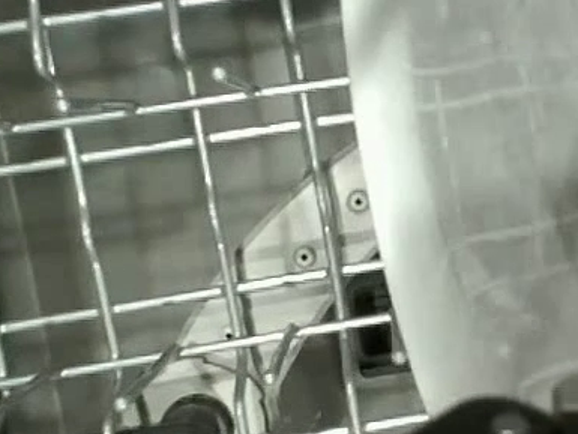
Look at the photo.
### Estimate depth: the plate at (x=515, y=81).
22.3 centimeters

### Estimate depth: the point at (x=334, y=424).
45.8 centimeters

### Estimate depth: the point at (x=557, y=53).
20.5 centimeters

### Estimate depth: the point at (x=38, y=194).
82.4 centimeters

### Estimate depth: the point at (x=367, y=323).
43.4 centimeters

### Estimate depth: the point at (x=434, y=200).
26.9 centimeters

